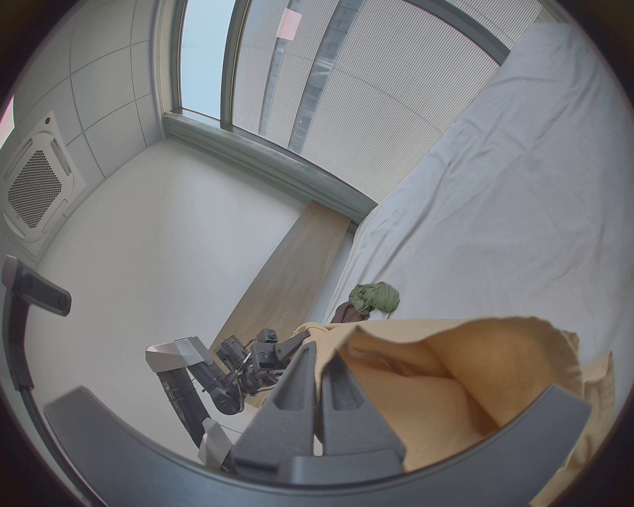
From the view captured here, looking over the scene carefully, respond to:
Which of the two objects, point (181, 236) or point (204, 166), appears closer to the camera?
point (181, 236)

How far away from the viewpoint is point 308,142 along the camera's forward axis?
47.69 inches

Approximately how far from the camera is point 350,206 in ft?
4.465

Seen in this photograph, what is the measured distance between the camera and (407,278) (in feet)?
1.587

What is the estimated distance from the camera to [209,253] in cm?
106.3

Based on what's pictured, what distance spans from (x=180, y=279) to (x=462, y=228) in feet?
4.573

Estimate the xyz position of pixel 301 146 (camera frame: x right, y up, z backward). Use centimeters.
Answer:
(-12.3, 88.5, -126.4)

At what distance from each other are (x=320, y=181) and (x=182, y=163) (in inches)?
56.29

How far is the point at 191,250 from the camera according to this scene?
1030 millimetres

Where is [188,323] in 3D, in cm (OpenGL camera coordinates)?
(-75.9, -41.2, -82.8)

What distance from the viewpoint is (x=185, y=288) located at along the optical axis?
910 millimetres

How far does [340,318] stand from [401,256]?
12.48 inches

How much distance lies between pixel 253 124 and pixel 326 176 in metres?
0.844

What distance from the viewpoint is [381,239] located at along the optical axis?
826 mm

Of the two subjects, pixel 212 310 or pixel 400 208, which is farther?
pixel 212 310

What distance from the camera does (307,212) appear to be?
139.8cm

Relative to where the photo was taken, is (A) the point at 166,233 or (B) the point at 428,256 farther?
(A) the point at 166,233

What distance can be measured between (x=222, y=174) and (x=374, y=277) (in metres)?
1.591

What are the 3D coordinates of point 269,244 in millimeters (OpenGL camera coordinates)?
(-343, 70, -1236)

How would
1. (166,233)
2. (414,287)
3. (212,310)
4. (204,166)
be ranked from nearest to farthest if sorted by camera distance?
(414,287) < (212,310) < (166,233) < (204,166)

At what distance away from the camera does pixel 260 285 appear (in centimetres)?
102.1

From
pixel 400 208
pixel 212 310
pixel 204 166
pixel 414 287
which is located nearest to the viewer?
pixel 414 287

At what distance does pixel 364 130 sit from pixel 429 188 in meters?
0.682
